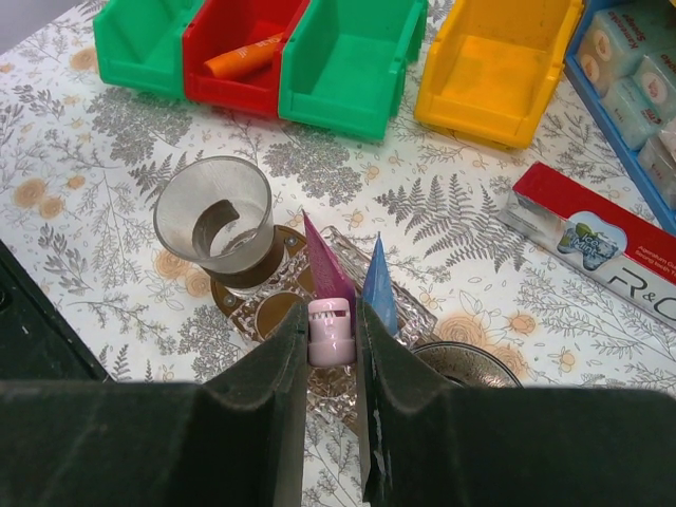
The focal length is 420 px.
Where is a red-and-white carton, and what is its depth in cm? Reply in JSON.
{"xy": [620, 250], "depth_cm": 33.2}
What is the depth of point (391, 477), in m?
0.06
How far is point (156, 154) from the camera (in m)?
0.48
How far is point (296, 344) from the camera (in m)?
0.10
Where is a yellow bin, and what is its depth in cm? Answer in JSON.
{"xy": [493, 66], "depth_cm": 48.5}
